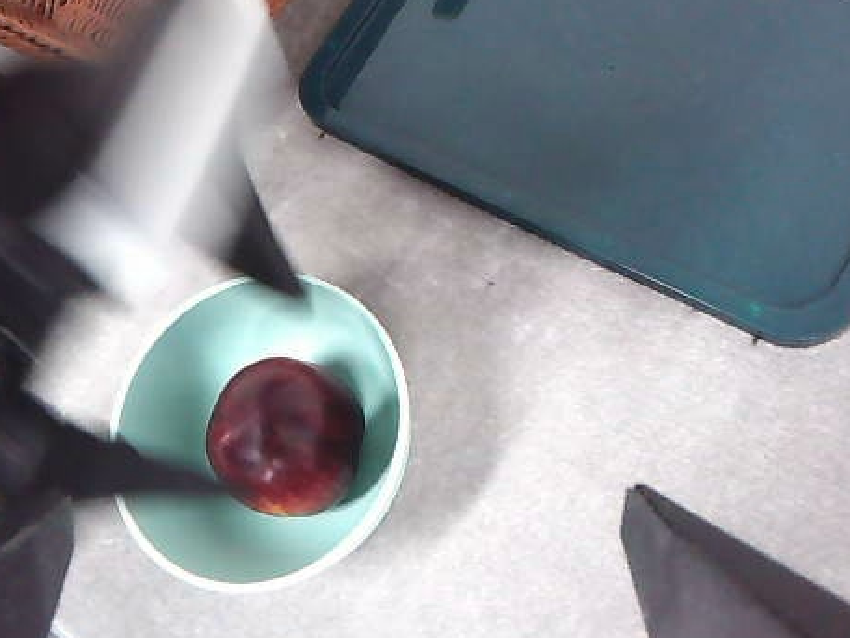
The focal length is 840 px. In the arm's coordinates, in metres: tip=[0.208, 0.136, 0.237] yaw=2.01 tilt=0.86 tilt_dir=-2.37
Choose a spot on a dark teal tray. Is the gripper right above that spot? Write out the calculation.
Dark teal tray: at (631, 93)
Spot straight below the gripper: (550, 629)
Error right in the image ≈ 0.056 m
Error up in the image ≈ 0.217 m
Image right, in the arm's axes = (cos(yaw), sin(yaw)) = (cos(2.01), sin(2.01)) = (-0.425, 0.905)
Image up, in the arm's axes = (-sin(yaw), cos(yaw)) = (-0.905, -0.425)
Move = error right · image right + error up · image up = 0.056 · (-0.425, 0.905) + 0.217 · (-0.905, -0.425) = (-0.220, -0.042) m
Goal = tip + move = (0.208, 0.136) + (-0.220, -0.042) = (-0.012, 0.094) m
Distance to move = √((-0.220)² + (-0.042)²) = 0.224 m
Lined up (within 0.02 m)? 0.224 ≥ 0.02, so no
